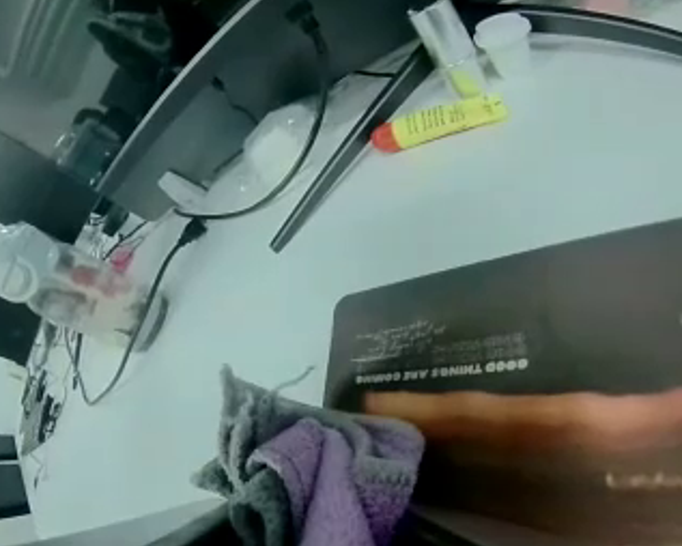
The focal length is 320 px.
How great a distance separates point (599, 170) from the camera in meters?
0.123

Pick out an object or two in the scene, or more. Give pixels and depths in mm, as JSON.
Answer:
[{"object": "cloth", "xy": [347, 519], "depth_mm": 67}]

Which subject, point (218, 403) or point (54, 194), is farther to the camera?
point (54, 194)

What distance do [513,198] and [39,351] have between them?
1723mm

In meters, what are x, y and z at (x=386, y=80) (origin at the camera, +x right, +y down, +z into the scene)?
(0.040, -0.168, 0.271)

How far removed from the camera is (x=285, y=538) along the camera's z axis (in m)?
0.067

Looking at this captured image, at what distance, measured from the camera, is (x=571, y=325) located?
3.92 inches

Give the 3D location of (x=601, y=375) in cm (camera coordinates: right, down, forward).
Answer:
(8.4, 2.9, 8.6)

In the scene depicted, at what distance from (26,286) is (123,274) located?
102mm

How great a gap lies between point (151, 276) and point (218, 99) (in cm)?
25.4

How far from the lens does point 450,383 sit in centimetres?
11.4

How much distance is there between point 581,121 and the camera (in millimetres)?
141

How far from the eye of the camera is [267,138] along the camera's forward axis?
0.868ft

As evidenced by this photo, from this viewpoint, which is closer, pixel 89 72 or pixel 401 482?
pixel 401 482

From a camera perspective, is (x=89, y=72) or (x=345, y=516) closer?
(x=345, y=516)

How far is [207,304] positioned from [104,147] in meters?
0.224

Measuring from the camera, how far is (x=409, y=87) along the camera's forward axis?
216 mm

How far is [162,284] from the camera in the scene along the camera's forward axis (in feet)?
1.204
